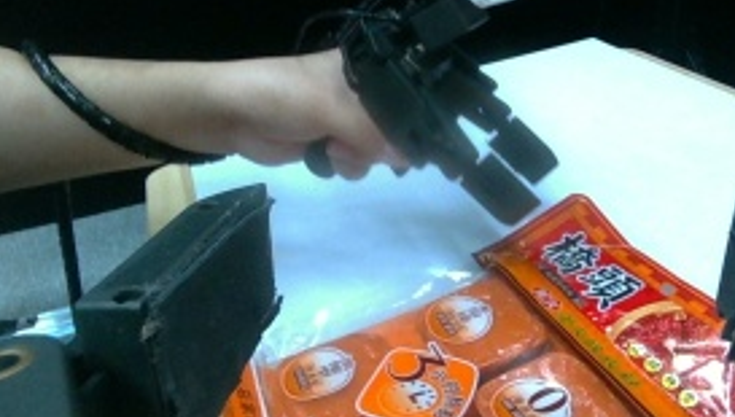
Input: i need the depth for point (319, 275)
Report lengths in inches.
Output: 15.7
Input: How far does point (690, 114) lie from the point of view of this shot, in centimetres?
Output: 50.8
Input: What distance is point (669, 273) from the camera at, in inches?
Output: 12.8
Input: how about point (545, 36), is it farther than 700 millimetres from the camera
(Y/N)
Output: Y.
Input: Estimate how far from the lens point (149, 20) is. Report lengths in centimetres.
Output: 118.8
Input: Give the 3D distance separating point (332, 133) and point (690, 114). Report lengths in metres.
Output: 0.358
